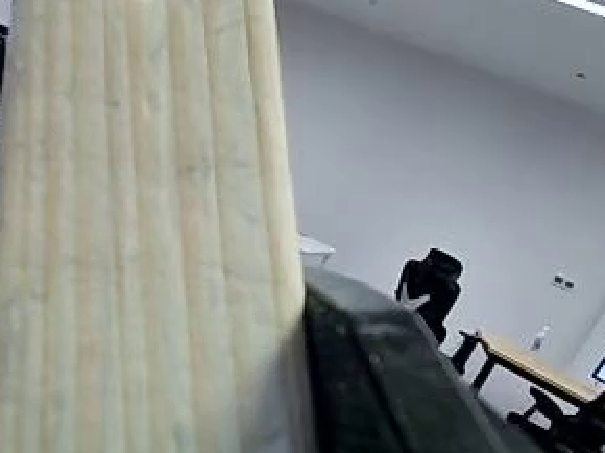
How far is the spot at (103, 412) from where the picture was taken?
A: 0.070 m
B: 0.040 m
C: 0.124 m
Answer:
A
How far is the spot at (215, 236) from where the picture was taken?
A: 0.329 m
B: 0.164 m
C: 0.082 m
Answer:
C
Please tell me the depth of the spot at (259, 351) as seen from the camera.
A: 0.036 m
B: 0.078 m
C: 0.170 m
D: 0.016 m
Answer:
B
